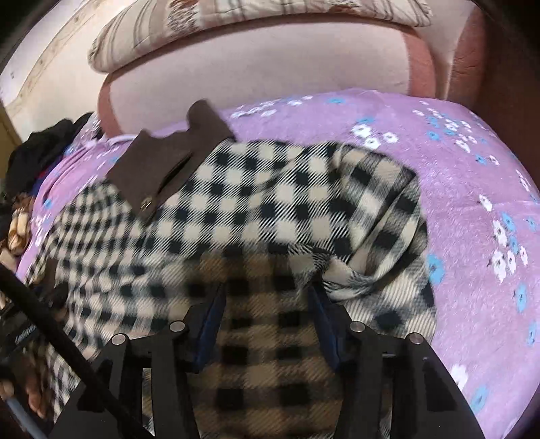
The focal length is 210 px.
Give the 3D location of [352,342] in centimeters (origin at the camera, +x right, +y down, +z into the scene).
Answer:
(3.4, 4.3, 6.8)

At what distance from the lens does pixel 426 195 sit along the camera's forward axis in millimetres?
134

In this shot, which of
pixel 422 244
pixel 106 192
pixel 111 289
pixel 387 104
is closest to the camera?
pixel 422 244

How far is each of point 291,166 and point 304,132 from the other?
0.084 metres

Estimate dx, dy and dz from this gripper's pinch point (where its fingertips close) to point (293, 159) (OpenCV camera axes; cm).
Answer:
(2.2, -9.7, 3.3)

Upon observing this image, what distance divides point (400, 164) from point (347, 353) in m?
0.111

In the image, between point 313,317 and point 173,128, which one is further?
point 173,128

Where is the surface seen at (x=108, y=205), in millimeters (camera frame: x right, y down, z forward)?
(-185, -32, 191)

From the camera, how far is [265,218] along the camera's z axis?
0.471ft

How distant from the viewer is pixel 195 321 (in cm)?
8.0

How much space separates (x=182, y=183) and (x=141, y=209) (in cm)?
4.9

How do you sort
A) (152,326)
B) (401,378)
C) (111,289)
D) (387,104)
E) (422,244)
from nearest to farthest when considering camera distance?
(401,378) < (422,244) < (152,326) < (111,289) < (387,104)

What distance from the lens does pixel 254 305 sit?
0.380 feet

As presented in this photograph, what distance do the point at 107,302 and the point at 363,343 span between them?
0.187 meters

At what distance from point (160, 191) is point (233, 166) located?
0.248 ft

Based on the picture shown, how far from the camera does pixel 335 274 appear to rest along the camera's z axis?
99 mm

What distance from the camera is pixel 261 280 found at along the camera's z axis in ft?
0.395

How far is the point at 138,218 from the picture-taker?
17.0cm

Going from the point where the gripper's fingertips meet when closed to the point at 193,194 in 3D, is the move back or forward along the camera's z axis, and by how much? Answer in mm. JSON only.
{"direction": "forward", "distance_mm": 43}

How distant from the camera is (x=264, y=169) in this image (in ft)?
0.571

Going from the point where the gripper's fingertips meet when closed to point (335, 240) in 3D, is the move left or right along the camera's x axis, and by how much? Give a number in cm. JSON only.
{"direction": "right", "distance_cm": 4.0}

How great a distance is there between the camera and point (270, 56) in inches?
10.30

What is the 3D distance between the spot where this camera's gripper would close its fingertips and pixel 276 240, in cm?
3.2

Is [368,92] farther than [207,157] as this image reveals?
Yes

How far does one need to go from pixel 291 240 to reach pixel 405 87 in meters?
0.419

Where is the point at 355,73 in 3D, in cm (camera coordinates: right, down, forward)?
(16.3, -28.9, 26.8)

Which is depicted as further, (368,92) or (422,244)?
(368,92)
